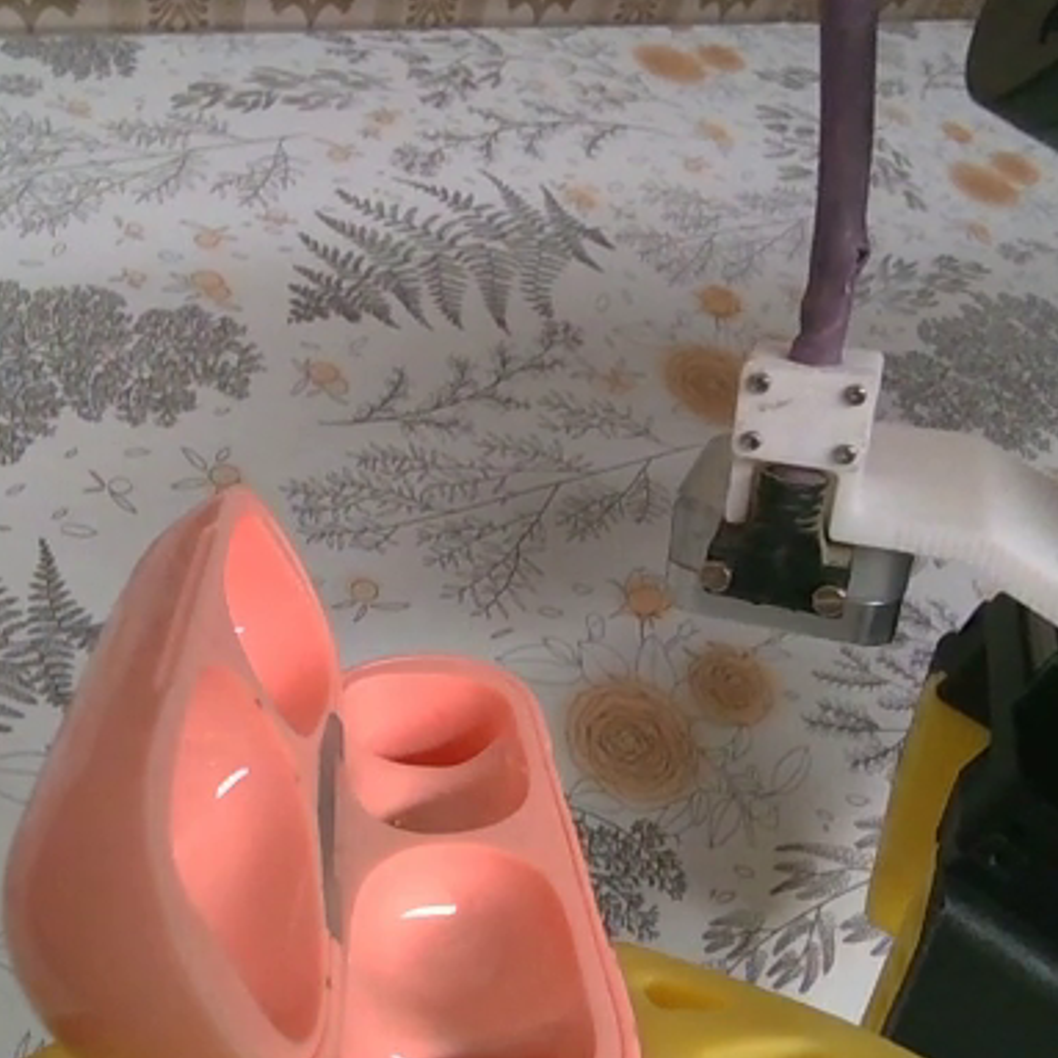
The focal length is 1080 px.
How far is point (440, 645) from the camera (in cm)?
31.4
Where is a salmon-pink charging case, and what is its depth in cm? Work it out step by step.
Position in the image: (302, 879)
Endpoints: (61, 734), (624, 984)
Size in pixels = sqrt((624 - 61)^2 + (984 - 734)^2) = 616 px
True size ≈ 4.0 cm
Depth = focal length * true size / size in pixels = 1080 * 4.0 / 616 = 7.0 cm
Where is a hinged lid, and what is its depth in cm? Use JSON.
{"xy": [172, 852], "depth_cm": 5.7}
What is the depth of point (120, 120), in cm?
44.0
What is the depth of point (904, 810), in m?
0.24
